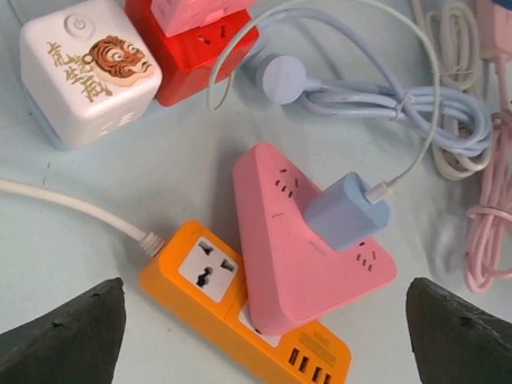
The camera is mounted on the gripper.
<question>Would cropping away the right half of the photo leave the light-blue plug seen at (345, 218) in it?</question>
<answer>no</answer>
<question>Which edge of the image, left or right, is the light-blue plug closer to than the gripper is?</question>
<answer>right</answer>
